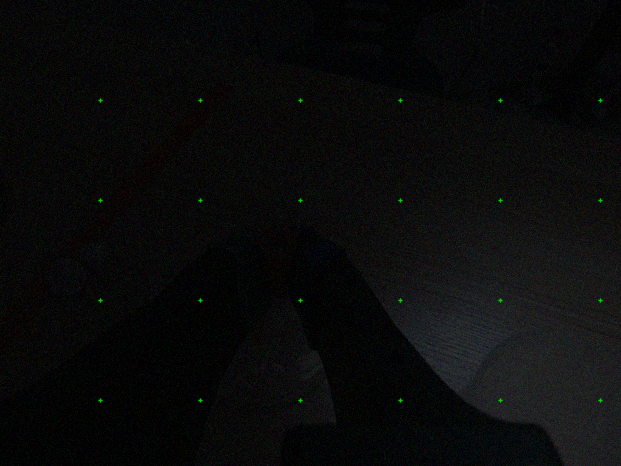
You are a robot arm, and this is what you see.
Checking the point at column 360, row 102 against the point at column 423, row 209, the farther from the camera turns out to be the point at column 360, row 102.
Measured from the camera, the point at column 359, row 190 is 31 centimeters away.
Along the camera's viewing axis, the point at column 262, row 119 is 36 centimeters out.
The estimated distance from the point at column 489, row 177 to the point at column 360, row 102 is 14 centimeters.
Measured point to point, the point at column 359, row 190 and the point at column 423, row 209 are 5 centimeters apart.
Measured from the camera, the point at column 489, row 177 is 32 centimeters away.
